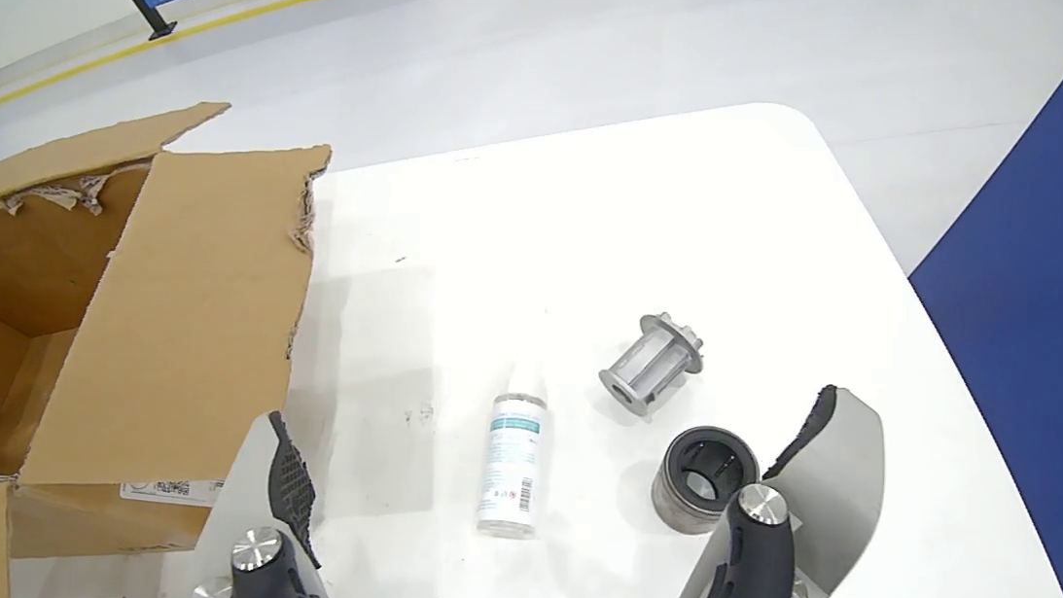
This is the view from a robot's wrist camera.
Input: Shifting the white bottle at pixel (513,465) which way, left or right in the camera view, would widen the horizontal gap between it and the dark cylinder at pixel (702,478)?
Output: Left.
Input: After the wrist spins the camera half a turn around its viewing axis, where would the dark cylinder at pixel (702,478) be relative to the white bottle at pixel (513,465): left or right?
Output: Left.
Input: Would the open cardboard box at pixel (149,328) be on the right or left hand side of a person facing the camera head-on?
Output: Right.
